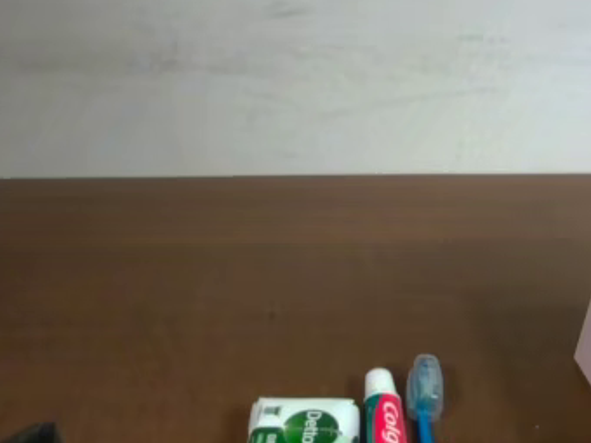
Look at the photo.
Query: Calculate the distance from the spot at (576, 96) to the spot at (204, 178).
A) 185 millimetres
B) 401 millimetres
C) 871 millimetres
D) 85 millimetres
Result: B)
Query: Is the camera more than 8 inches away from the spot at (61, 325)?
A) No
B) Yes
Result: B)
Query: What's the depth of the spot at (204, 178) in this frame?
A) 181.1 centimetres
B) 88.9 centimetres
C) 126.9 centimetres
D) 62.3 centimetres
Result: D)
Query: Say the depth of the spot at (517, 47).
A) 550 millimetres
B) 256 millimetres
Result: A)
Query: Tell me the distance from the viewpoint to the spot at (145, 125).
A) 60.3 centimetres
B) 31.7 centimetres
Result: A)
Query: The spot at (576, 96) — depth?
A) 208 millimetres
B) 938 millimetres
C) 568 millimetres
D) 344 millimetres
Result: C)
